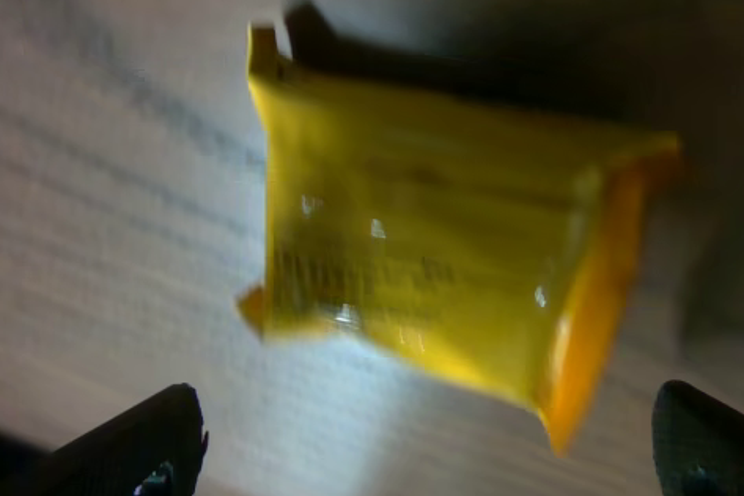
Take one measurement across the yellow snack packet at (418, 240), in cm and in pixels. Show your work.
Physical span ≈ 6.4 cm
Opposite edges: (267, 201), (625, 295)
Apparent span = √((625 − 267)² + (295 − 201)²) = 370 px
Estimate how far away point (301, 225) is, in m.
0.084
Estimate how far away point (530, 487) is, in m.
0.134
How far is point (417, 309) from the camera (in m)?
0.083
